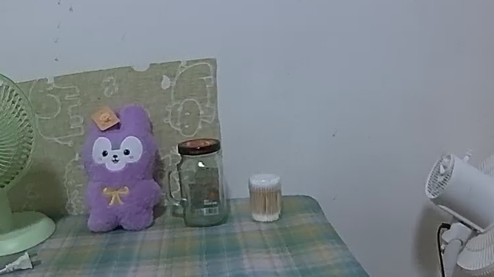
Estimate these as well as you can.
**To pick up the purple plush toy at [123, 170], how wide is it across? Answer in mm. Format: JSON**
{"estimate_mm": 133}

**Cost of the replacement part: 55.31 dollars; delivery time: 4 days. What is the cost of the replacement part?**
The replacement part costs 55.31 dollars.

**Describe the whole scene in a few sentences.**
A plaid-covered table stands against a pale wall, holding a plush toy, a glass jar with a handle, and a small container of cotton swabs. A green fan is partly visible at the left edge, and a white device is at the right edge. A greenish sheet with pale outlined drawings stands behind the items on the table.

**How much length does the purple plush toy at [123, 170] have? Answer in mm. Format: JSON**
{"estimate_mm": 220}

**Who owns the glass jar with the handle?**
The photo can't show who owns the jar, so I can't tell.

